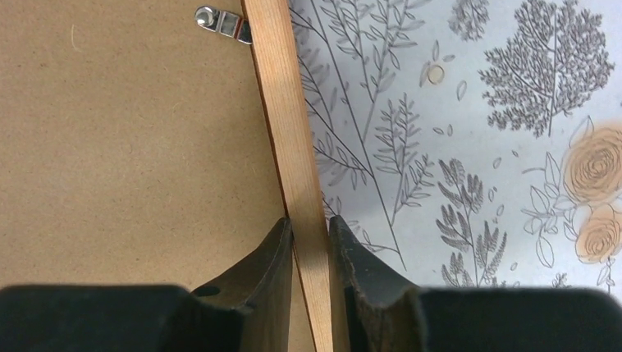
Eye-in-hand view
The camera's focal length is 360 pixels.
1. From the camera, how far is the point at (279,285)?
3.6 inches
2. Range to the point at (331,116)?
5.9 inches
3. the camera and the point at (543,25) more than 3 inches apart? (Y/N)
Y
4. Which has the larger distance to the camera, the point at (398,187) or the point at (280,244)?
the point at (398,187)
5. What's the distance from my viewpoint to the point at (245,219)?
6.1 inches
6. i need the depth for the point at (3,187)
5.5 inches
